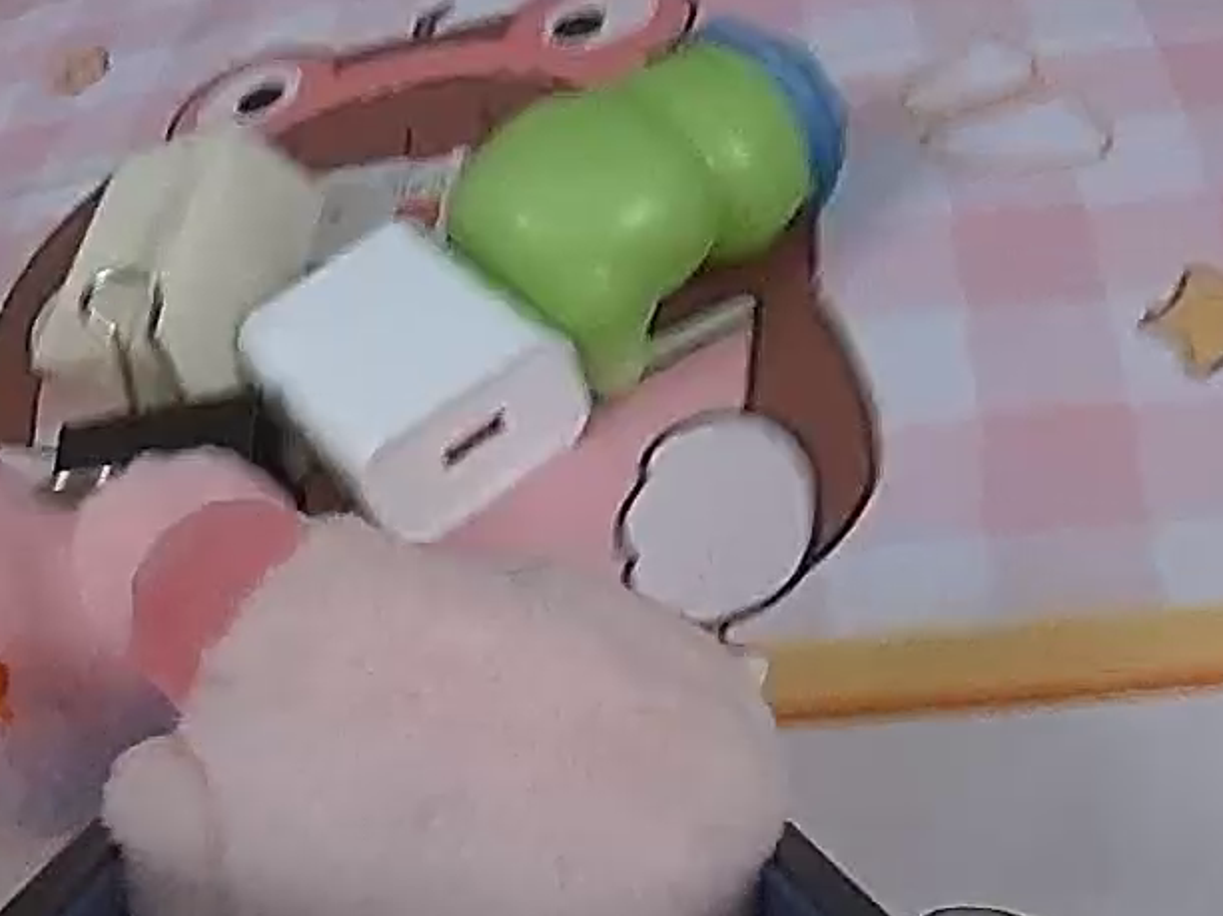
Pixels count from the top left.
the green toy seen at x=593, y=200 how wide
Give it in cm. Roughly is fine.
4
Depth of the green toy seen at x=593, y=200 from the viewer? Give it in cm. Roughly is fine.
26
